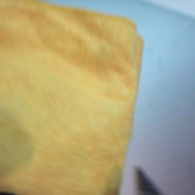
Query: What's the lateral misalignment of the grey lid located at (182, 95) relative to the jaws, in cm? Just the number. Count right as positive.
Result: +7.8
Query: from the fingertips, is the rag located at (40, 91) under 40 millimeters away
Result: no
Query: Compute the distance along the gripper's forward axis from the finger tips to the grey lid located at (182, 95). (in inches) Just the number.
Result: 4.1
